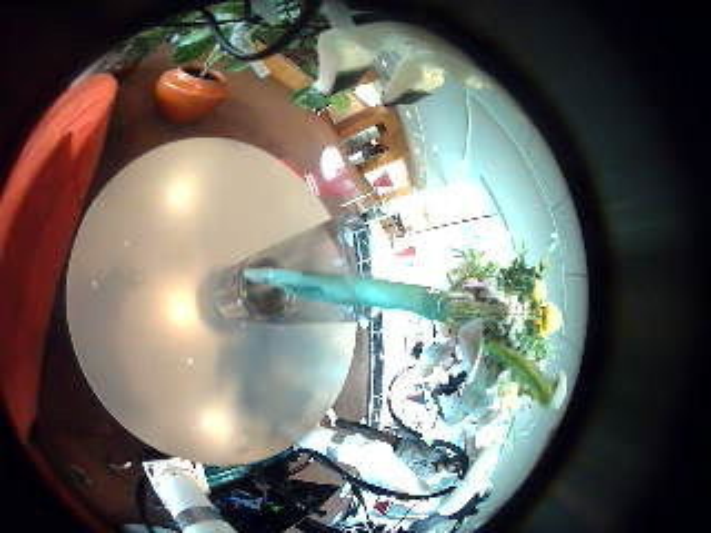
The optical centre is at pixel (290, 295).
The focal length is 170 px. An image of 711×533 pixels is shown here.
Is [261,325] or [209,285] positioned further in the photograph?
[261,325]

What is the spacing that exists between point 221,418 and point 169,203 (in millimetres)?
407

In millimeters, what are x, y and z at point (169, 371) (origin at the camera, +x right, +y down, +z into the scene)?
(-186, 119, 209)

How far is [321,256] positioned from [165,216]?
27.3 centimetres

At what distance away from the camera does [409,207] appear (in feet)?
13.28

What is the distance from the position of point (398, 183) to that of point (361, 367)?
18.578 feet

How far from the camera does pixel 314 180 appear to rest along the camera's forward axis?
129.3 centimetres

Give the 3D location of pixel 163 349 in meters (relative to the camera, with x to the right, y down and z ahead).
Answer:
(-0.193, 0.083, 0.209)

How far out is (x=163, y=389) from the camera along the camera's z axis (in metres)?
0.20

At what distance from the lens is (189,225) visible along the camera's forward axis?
26.3 centimetres

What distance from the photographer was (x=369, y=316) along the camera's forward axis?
0.609ft

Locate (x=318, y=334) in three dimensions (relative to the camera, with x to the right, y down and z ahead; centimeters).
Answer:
(9.2, 12.2, 51.1)

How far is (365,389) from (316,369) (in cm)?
304.5

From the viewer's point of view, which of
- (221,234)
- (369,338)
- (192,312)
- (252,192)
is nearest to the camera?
(192,312)

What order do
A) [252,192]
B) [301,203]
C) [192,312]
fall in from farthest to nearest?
[301,203]
[252,192]
[192,312]

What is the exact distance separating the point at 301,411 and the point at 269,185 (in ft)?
2.16

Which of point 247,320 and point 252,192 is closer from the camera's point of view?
point 247,320

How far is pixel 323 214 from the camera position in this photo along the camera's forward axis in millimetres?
647

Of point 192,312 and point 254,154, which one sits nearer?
point 192,312

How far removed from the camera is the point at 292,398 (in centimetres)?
38.7

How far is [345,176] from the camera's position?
1146mm

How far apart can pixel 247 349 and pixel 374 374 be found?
11.092 feet

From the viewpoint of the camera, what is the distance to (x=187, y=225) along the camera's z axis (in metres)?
0.26
